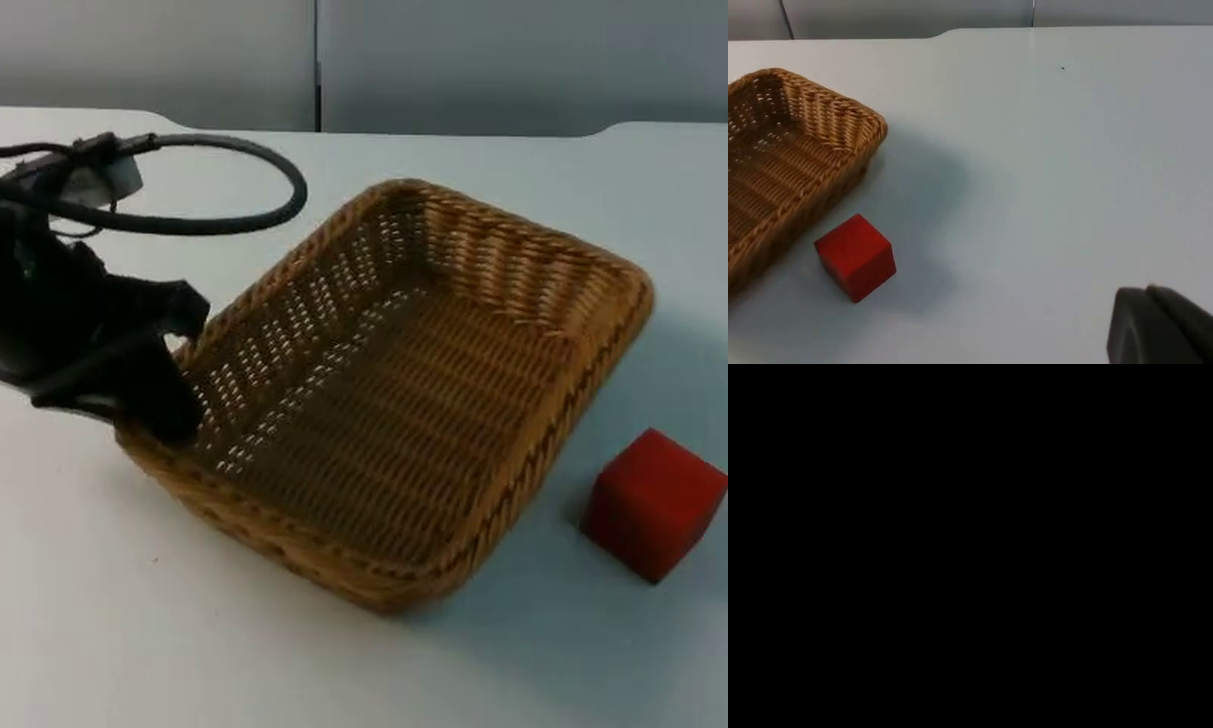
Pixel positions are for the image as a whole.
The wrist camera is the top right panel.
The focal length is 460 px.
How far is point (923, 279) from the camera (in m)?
0.457
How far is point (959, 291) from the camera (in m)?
0.448
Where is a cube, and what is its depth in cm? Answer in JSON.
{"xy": [855, 257], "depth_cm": 41.2}
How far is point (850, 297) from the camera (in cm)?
43.9
